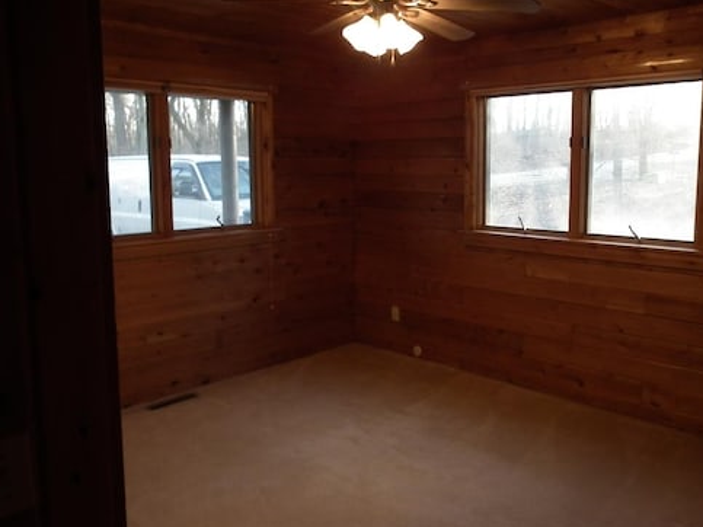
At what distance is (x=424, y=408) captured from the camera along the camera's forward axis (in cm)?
408

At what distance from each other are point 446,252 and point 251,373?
1.69 metres

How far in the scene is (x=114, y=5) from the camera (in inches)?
139

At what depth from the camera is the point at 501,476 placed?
3.20 m

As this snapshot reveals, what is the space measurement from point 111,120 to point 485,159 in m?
2.48

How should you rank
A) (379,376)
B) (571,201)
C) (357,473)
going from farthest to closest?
(379,376) > (571,201) > (357,473)

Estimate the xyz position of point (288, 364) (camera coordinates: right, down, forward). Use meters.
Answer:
(-0.48, 0.78, 4.98)

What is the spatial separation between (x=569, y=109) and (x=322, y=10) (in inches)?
65.7

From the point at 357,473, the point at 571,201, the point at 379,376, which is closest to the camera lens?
the point at 357,473

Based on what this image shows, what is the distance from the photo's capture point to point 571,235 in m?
3.99

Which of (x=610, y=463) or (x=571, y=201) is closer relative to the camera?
(x=610, y=463)

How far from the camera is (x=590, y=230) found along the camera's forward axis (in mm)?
3956

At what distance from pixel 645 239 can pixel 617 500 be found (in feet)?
5.06

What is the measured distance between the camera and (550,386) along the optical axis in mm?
4212

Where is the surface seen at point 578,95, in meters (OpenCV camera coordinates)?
(1.42, -1.05, 3.84)

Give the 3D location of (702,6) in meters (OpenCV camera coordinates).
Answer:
(1.89, -1.39, 3.23)

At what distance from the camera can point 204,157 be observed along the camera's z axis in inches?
176

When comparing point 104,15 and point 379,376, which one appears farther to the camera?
point 379,376

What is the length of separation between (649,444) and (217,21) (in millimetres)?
3553

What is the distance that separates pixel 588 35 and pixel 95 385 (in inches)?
142

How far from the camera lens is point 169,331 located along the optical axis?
171 inches

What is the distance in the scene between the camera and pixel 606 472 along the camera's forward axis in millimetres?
3204
